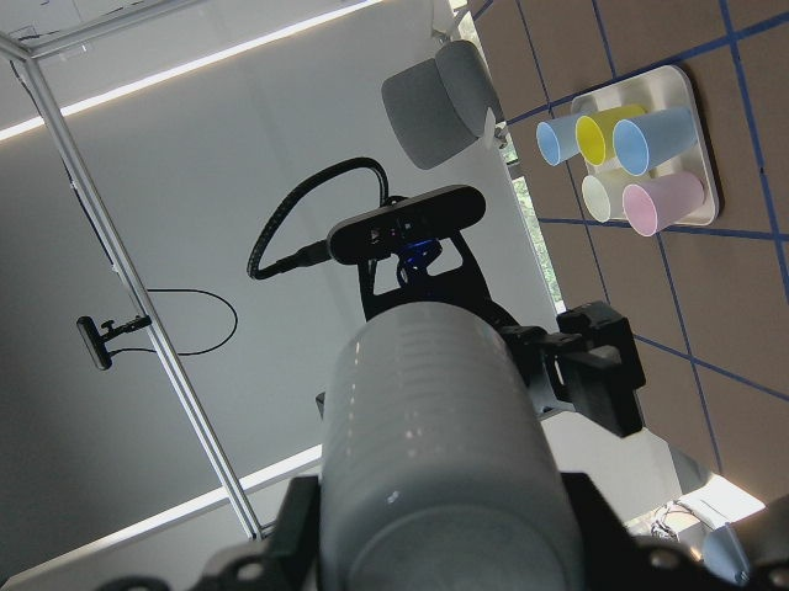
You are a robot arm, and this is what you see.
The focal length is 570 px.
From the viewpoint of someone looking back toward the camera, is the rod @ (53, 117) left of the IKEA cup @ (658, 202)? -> no
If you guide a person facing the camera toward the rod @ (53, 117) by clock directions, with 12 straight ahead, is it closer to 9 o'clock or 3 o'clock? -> 3 o'clock
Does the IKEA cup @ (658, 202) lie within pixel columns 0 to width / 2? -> no
